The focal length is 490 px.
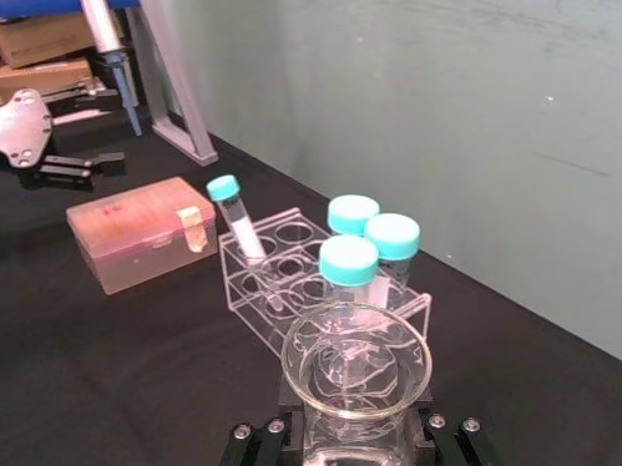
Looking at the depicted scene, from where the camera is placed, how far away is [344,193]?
1182 millimetres

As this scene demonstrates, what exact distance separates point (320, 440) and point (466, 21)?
0.761m

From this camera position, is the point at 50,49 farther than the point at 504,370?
Yes

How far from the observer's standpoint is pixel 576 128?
2.228 feet

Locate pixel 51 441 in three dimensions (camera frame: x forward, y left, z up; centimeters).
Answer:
(32.4, 16.6, -13.4)

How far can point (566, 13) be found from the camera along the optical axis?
62.9cm

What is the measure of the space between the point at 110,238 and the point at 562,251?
677mm

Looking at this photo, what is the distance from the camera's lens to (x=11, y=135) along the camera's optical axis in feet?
1.226

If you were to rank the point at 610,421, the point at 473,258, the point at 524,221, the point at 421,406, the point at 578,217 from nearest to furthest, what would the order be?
1. the point at 421,406
2. the point at 610,421
3. the point at 578,217
4. the point at 524,221
5. the point at 473,258

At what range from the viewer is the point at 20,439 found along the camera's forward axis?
32.7 centimetres

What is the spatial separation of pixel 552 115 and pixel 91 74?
5.530ft

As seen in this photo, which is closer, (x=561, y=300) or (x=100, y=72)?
(x=561, y=300)

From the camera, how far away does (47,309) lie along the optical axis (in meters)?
0.432

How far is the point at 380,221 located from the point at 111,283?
0.863ft

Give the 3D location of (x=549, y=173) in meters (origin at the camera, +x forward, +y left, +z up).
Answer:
(0.741, -0.370, 0.092)

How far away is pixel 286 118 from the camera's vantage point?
1.250m

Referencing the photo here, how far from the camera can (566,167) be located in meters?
0.716

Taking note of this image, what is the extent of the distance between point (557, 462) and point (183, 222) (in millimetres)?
350

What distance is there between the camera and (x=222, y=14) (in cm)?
129.0

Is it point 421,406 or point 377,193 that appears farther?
point 377,193

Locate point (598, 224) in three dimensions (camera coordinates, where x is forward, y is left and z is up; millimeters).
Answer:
(712, -431, 12)

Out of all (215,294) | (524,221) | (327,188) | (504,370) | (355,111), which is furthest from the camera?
(327,188)

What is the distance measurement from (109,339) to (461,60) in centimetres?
67.0
